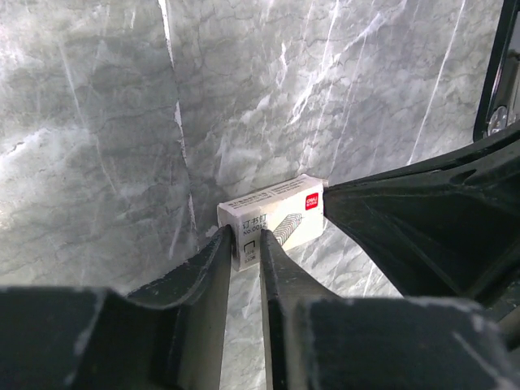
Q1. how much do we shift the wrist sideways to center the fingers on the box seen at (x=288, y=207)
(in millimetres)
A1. right by 20 mm

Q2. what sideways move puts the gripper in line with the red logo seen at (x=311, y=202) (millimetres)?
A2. right by 33 mm

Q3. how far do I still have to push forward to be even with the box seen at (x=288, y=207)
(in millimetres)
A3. ~16 mm

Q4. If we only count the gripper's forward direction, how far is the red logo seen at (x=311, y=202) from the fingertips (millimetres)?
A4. ~24 mm

